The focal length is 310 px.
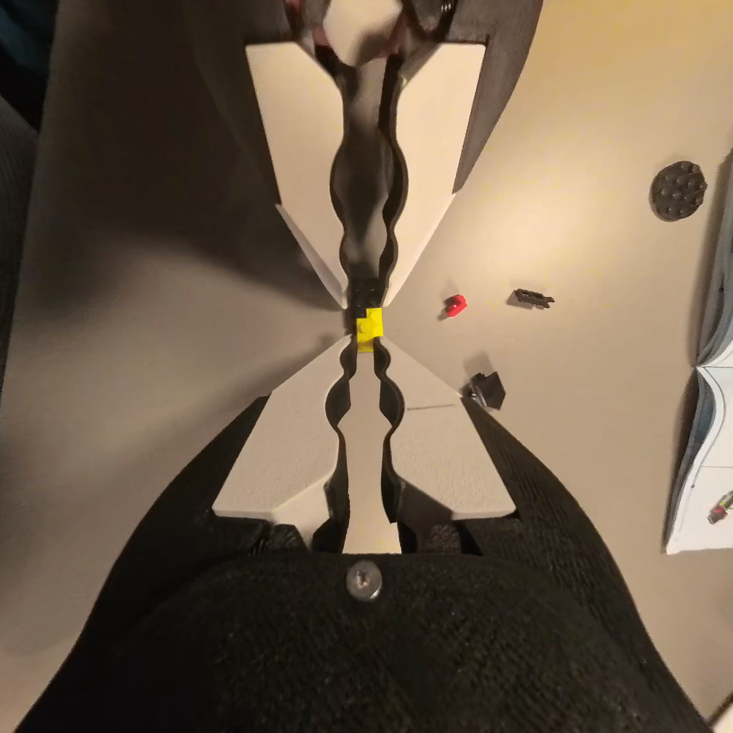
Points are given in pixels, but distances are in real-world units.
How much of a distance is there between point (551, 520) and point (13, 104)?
44.7cm

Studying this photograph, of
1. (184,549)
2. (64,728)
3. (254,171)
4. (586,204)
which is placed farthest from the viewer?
(586,204)

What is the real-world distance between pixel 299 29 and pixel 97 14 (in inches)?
5.18

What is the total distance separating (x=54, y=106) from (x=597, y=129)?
0.904 ft

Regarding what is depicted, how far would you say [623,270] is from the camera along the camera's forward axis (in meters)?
0.19

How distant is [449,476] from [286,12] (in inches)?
4.84

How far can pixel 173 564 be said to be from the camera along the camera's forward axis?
2.20 inches

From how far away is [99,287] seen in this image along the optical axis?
0.502 feet

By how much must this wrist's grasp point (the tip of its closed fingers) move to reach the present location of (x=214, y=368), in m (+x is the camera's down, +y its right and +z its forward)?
(0.015, -0.082, 0.012)

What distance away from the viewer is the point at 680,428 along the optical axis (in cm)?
20.8

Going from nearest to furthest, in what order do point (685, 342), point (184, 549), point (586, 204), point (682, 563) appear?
point (184, 549) → point (586, 204) → point (685, 342) → point (682, 563)

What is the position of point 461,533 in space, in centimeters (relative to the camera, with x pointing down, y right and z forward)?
(3.3, 1.9, 6.2)

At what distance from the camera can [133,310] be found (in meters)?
0.16

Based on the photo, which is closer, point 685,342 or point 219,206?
point 219,206

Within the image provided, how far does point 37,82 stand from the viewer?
27.0 centimetres

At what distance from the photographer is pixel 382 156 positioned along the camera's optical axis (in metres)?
0.16

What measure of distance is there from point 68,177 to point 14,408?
4.61 inches

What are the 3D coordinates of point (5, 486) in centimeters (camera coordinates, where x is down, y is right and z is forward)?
(6.3, -18.7, 16.0)

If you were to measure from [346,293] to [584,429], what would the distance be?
177 mm

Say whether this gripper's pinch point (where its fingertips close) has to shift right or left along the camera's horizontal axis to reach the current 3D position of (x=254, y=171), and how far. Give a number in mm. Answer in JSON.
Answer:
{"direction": "left", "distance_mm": 56}

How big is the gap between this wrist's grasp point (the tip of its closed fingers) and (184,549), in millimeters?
112

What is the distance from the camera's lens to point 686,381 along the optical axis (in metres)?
0.20

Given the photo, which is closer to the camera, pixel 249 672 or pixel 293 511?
pixel 249 672

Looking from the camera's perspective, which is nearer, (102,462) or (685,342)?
(102,462)

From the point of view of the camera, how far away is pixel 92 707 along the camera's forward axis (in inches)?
1.52

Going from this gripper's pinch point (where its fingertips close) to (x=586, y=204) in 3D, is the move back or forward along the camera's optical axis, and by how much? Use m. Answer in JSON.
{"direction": "forward", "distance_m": 0.026}

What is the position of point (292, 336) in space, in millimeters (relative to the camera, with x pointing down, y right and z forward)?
(-16, -40, 169)
